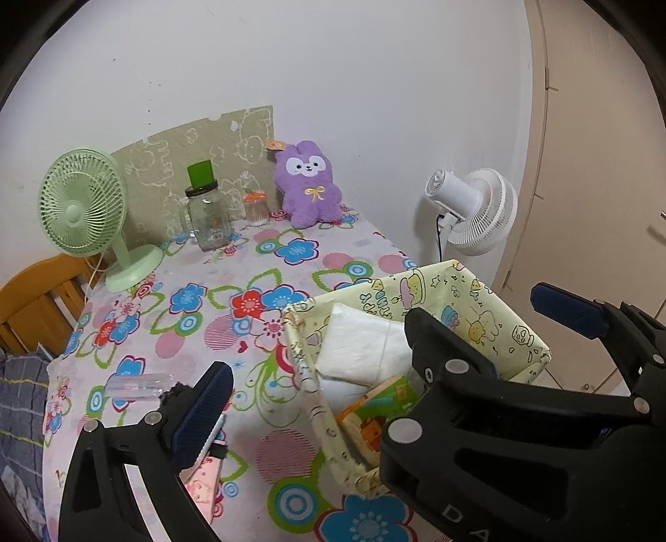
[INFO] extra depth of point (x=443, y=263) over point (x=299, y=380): 92 mm
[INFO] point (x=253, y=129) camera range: 498 mm
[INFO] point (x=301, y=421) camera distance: 230 mm
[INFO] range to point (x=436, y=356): 79 mm
